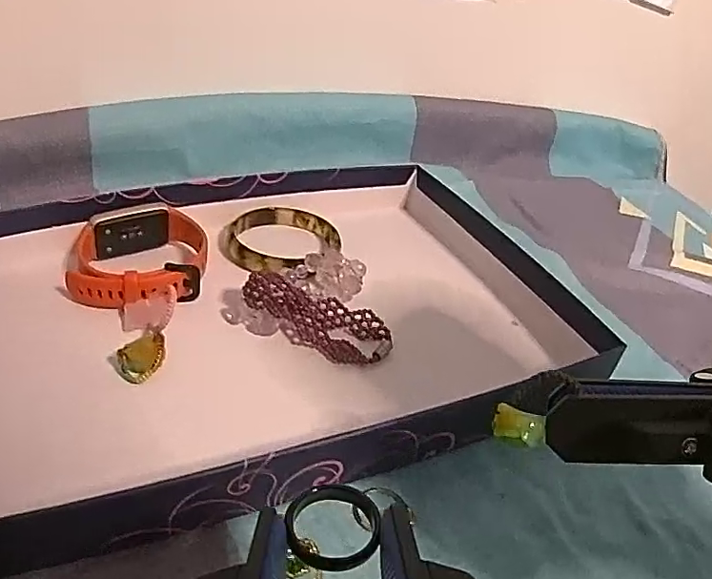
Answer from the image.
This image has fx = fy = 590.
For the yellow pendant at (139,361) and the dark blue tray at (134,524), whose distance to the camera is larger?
yellow pendant

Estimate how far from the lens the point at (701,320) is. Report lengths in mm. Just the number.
347

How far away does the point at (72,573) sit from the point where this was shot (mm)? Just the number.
150

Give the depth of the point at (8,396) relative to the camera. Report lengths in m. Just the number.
0.20

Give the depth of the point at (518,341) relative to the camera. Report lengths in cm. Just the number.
29

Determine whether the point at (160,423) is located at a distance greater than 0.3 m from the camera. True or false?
false

